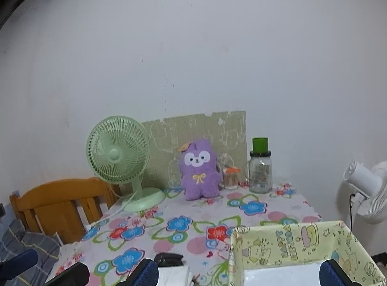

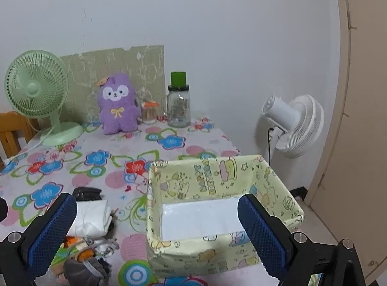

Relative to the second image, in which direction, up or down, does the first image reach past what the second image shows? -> up
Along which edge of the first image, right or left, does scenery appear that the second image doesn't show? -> left
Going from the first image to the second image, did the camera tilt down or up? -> down
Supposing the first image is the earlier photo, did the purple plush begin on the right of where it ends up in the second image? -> yes
